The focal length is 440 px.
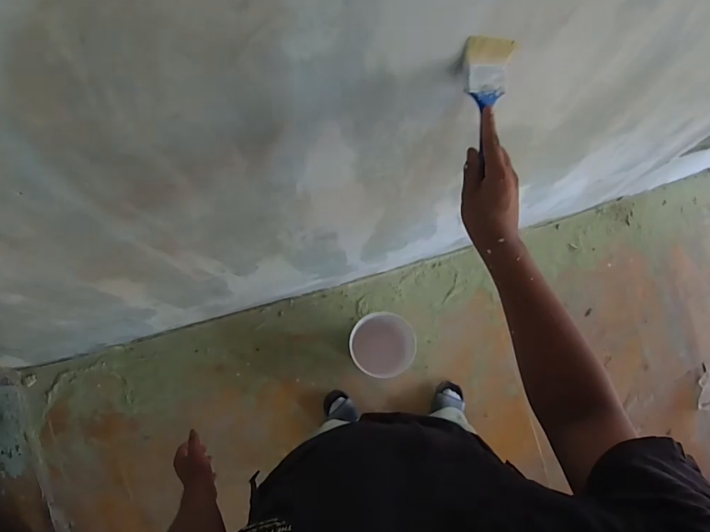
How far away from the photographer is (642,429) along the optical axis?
1.511 m

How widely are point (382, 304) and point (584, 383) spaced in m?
1.178

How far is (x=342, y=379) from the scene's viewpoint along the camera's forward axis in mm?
1425

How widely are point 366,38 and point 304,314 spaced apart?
1.228 m

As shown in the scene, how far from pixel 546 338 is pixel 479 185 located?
187 millimetres

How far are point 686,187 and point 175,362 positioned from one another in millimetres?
2407

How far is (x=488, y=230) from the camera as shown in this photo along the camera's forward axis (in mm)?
473

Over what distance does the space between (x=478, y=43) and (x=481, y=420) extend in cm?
134.0

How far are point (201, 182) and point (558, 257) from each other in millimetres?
1432

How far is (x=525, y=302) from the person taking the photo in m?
0.440

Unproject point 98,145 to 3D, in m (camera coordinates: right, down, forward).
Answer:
(-0.274, -0.121, 0.393)

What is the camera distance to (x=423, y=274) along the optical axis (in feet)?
5.198

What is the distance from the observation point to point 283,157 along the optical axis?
22.19 inches

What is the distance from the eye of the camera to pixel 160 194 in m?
0.544

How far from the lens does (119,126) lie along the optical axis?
378 millimetres

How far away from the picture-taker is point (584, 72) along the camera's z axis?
529mm

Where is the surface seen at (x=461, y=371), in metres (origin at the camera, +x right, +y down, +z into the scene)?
(0.374, 0.379, 1.497)

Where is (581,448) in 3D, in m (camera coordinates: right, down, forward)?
(0.215, 0.183, 0.358)
